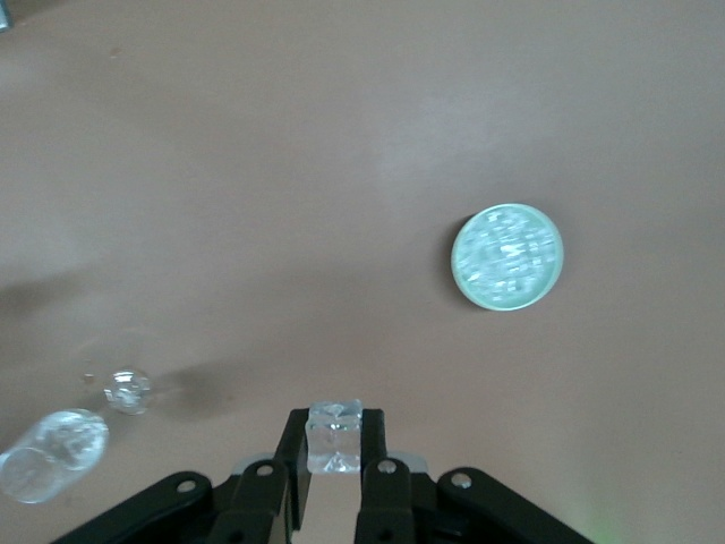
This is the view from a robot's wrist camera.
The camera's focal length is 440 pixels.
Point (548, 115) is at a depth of 57 cm.
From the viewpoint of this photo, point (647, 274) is 60 cm away.
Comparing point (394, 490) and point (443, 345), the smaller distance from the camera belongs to point (394, 490).
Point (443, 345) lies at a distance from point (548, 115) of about 34 cm.
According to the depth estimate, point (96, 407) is 64 cm from the camera.
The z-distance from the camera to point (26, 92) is 57 cm.
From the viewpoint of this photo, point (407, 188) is 58 cm away.
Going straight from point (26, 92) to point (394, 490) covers 71 cm.
